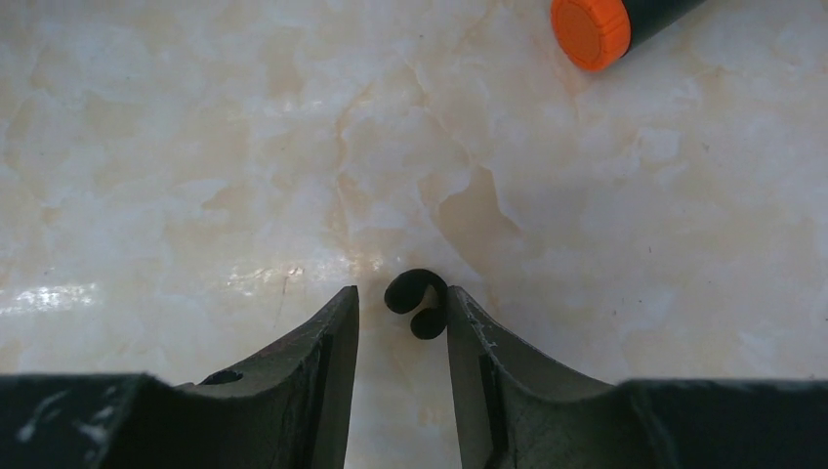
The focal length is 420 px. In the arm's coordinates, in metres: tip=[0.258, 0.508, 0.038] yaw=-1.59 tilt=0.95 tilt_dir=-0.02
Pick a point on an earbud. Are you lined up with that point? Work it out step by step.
Earbud: pixel (406, 288)
Going straight down, the gripper lands at: (403, 293)
Offset right in the picture ≈ 0.001 m
Offset up in the picture ≈ 0.002 m
Picture right, in the arm's axes = (cos(yaw), sin(yaw)) = (cos(-1.59), sin(-1.59)) = (-0.019, -1.000)
Picture up, in the arm's axes = (-sin(yaw), cos(yaw)) = (1.000, -0.019)
Move = offset right × picture right + offset up × picture up = 0.001 × (-0.019, -1.000) + 0.002 × (1.000, -0.019) = (0.002, -0.001) m
Goal = tip + move = (0.258, 0.508) + (0.002, -0.001) = (0.260, 0.507) m
Distance to move = √(0.002² + (-0.001)²) = 0.002 m
Lined up (within 0.02 m)? 0.002 < 0.02, so yes
